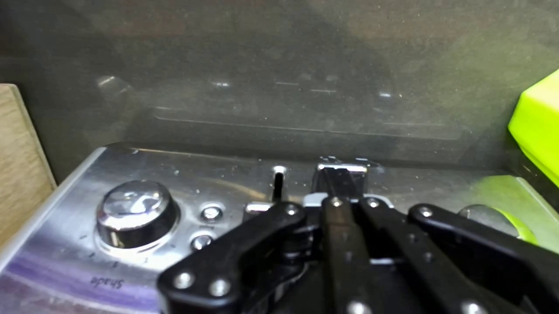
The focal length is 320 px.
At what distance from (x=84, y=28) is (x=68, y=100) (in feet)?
0.19

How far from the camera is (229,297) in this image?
0.284ft

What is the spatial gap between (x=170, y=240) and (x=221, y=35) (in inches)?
5.38

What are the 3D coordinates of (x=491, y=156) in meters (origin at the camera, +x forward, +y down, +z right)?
(0.250, -0.001, 0.165)

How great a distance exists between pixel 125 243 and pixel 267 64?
5.63 inches

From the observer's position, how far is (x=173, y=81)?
23.1cm

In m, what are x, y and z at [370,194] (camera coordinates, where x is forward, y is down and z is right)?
(0.189, 0.022, 0.053)

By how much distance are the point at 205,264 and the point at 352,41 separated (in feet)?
0.58

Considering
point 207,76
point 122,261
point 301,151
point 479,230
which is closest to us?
point 479,230

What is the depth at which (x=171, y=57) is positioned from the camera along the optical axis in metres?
0.22

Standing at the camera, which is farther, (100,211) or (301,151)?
(301,151)

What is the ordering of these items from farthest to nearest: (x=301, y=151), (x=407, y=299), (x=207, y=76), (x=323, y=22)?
1. (x=301, y=151)
2. (x=207, y=76)
3. (x=323, y=22)
4. (x=407, y=299)

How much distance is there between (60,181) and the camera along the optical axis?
10.78 inches

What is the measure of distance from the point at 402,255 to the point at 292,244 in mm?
42

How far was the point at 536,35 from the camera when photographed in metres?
0.20

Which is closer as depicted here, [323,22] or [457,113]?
[323,22]

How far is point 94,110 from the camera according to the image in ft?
0.80

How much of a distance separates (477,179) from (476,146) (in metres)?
0.05

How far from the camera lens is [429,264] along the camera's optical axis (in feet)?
0.28

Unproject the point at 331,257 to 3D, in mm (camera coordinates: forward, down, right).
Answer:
(89, 28, 14)

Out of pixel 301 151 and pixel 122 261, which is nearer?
pixel 122 261

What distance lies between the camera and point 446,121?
237 millimetres

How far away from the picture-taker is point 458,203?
0.610ft
